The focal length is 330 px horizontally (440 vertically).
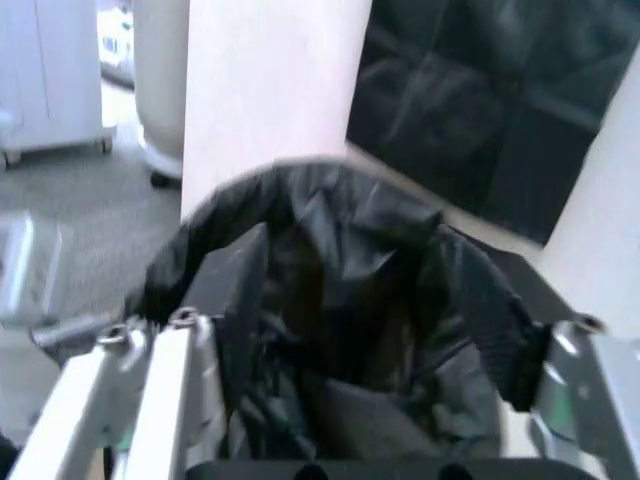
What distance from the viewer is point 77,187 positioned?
1016 mm

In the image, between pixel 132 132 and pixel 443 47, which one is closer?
pixel 443 47

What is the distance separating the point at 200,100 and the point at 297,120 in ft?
0.813

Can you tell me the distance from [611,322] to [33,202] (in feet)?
4.155

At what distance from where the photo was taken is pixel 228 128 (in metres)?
0.665

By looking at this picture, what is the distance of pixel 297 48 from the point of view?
1.784 feet

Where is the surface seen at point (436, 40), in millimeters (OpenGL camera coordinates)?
(150, 186, -401)

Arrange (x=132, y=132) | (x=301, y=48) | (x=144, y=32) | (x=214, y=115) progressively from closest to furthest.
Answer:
(x=301, y=48) < (x=214, y=115) < (x=144, y=32) < (x=132, y=132)

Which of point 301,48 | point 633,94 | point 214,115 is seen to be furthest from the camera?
point 214,115

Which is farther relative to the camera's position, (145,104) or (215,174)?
(145,104)

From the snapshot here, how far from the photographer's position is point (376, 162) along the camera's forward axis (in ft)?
1.692

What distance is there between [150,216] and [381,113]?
833 mm

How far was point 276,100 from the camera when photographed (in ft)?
1.932

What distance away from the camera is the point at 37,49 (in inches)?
36.44

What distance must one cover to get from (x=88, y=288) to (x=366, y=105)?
27.39 inches

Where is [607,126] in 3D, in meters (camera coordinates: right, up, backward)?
(0.325, 0.095, -0.358)

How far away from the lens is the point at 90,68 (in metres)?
1.063

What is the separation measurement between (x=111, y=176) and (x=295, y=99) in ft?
2.853

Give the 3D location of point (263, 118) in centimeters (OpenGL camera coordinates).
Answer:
(-9.8, 17.3, -61.3)

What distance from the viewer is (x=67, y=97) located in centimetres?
102.6

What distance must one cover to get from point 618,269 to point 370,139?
327 millimetres

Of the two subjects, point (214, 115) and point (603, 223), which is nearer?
point (603, 223)

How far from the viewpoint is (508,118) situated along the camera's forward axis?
1.221 ft
